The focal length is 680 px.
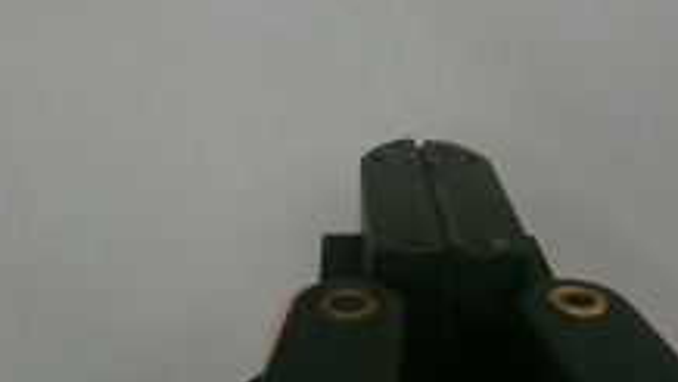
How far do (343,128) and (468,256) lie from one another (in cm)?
6.1

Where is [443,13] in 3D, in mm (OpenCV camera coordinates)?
(23, -38, 145)

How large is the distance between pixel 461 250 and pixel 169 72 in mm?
87

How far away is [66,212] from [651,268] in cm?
11.3

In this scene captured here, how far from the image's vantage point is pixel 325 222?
0.428 ft

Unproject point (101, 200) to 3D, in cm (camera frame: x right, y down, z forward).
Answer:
(-4.7, 0.2, 13.6)

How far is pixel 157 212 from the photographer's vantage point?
134 millimetres

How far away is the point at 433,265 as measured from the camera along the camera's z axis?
0.082 metres

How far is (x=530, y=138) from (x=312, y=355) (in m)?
0.082

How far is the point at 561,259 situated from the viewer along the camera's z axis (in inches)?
4.88

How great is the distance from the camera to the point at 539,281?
0.085 m

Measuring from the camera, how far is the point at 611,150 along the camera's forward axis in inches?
5.15

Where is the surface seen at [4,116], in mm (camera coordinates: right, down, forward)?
(-70, -15, 145)

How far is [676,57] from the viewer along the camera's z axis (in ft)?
0.449

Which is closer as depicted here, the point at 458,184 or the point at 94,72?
the point at 458,184

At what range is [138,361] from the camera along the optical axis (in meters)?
0.124

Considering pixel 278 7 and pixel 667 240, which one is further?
pixel 278 7

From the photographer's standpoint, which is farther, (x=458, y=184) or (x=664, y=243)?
(x=664, y=243)

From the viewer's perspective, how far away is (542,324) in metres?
0.072

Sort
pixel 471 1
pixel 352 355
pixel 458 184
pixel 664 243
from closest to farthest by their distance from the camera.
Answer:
1. pixel 352 355
2. pixel 458 184
3. pixel 664 243
4. pixel 471 1

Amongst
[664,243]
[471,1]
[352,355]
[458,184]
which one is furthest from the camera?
[471,1]

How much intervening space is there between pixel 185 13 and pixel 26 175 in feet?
0.156
